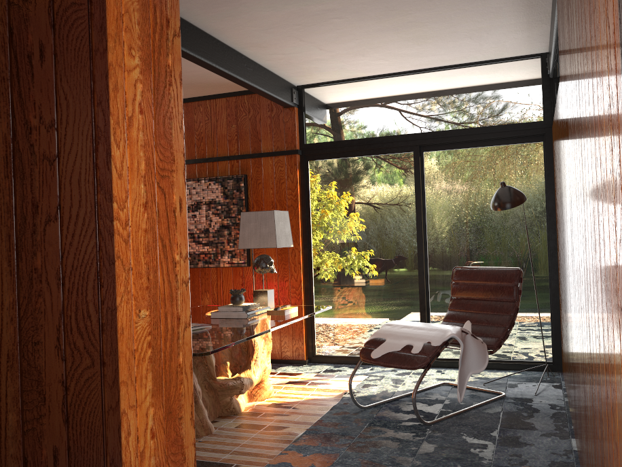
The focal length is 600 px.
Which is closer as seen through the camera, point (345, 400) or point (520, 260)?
point (345, 400)

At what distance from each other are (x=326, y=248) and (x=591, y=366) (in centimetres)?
362

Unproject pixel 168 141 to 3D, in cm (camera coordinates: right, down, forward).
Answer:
(-40, -26, 170)

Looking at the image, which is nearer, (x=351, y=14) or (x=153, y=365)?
(x=153, y=365)

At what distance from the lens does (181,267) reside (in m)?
1.74

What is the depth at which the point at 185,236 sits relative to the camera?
5.79ft

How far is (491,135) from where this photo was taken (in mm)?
4998

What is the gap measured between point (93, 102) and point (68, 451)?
785 millimetres

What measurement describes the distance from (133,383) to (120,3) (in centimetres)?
95

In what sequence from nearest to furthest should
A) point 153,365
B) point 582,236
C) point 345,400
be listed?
point 153,365 < point 582,236 < point 345,400

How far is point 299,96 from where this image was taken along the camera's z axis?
18.4ft

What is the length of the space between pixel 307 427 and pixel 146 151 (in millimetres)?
2533

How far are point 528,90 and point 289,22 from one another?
2.15m

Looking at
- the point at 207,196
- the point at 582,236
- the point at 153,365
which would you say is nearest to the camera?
the point at 153,365

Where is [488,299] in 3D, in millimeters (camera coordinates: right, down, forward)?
(1317, 488, 4456)

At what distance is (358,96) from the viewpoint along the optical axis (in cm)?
542

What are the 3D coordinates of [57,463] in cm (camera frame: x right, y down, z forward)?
(-53, 48, 127)

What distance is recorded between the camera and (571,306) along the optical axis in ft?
10.1

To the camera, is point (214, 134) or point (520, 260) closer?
point (520, 260)

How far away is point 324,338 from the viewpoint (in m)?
5.54

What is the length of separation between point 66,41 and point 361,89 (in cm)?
428

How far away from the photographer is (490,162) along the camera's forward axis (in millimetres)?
5061

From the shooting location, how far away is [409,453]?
316 cm
